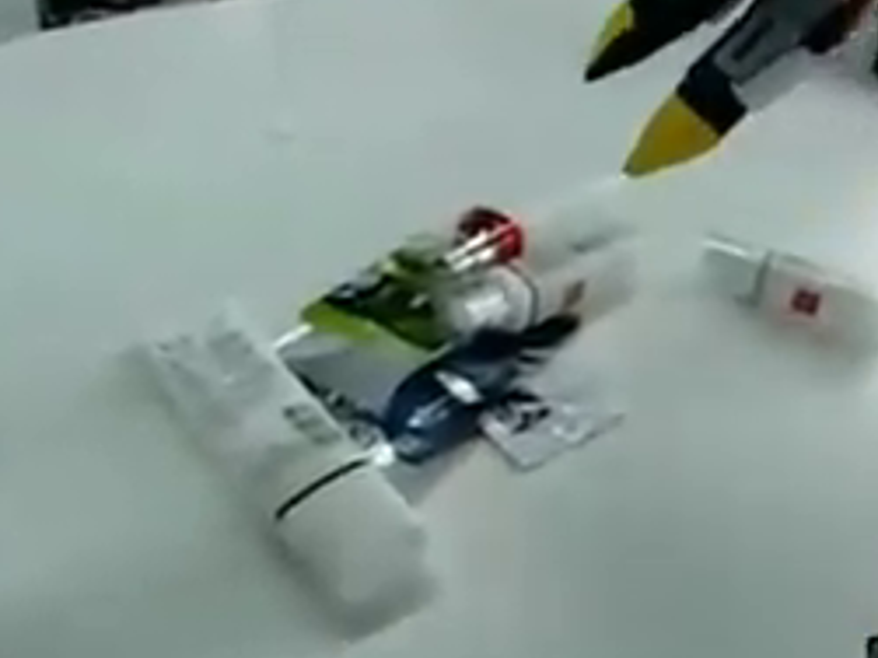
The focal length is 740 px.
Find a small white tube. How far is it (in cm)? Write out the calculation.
Pixel: (313, 484)
Opposite edges: (250, 503), (340, 431)
Apparent size = √((340 − 250)² + (503 − 431)²) = 115 px
Real size ≈ 4.2 cm
Distance = focal length × real size ÷ apparent size = 740 × 4.2 ÷ 115 = 27.0 cm
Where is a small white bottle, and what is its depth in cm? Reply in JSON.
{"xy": [802, 295], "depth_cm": 37.9}
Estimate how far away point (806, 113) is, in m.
0.732
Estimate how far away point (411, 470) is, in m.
0.294
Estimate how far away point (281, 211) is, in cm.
47.6
